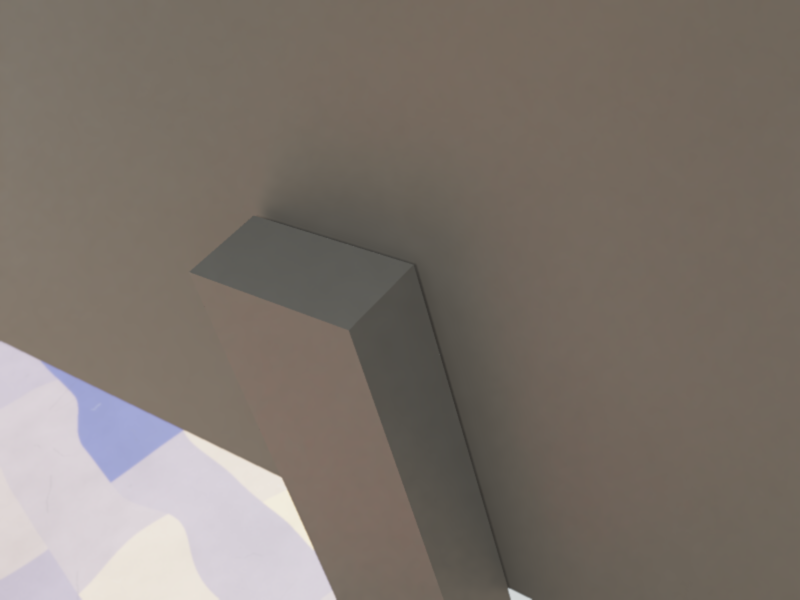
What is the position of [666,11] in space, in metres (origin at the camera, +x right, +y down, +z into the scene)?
(0.043, -0.047, 0.193)

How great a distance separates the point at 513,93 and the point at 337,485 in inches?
5.65

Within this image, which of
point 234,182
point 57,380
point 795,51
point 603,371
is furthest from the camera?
point 57,380

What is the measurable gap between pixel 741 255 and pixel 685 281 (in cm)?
1.6

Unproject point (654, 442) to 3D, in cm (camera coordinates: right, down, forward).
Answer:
(5.8, 3.3, 27.1)

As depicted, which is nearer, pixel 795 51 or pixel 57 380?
pixel 795 51

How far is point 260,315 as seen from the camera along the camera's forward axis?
0.293 m

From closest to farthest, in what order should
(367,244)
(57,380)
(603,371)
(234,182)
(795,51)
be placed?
(795,51)
(603,371)
(367,244)
(234,182)
(57,380)

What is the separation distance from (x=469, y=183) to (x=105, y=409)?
505 mm

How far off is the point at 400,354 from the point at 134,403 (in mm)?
215

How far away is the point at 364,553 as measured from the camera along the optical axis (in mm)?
350

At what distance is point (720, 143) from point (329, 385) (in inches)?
4.94

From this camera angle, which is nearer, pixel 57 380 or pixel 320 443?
pixel 320 443

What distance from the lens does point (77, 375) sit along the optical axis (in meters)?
0.494

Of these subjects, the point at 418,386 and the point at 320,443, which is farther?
the point at 320,443

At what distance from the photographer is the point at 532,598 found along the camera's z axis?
362mm

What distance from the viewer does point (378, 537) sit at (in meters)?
0.336

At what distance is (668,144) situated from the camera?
21.1cm

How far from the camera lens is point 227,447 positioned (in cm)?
44.0

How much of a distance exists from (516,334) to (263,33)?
9.0cm

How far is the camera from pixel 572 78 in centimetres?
21.5

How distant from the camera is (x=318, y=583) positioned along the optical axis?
575mm

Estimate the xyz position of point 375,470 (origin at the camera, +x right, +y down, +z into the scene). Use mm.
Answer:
(-6, 44, 309)
